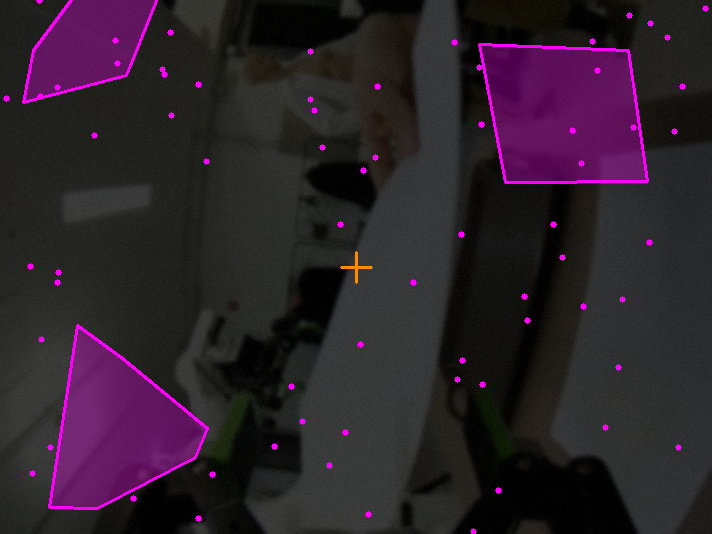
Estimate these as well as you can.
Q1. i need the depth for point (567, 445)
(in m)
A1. Approx. 0.35 m

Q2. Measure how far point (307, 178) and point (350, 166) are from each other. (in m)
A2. Approx. 0.44 m

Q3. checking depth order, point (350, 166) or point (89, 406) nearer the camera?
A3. Point (89, 406)

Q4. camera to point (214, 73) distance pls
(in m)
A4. Approx. 3.88 m

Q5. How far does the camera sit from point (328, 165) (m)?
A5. Approx. 3.85 m

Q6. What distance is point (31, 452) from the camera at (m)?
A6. Approx. 1.58 m

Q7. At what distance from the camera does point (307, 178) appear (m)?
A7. Approx. 3.85 m

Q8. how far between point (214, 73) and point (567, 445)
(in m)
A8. Approx. 4.69 m

